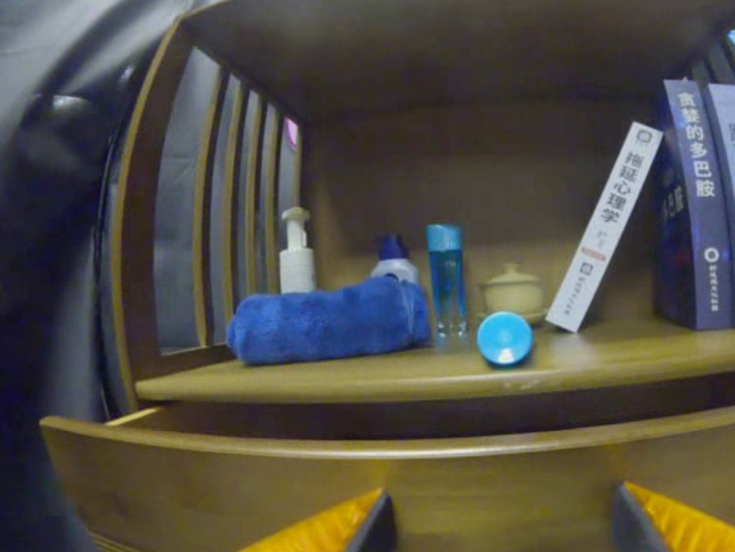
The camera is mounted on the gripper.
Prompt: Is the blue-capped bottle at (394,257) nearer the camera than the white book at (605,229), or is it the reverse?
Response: The white book.

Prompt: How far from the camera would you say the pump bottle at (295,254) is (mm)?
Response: 526 millimeters.

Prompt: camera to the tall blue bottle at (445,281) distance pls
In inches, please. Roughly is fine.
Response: 19 inches.

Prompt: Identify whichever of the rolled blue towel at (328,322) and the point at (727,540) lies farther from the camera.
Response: The rolled blue towel at (328,322).

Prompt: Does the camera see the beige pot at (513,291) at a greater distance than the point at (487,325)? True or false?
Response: True.

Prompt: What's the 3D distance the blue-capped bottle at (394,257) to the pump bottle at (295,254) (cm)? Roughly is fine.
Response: 12 centimeters.

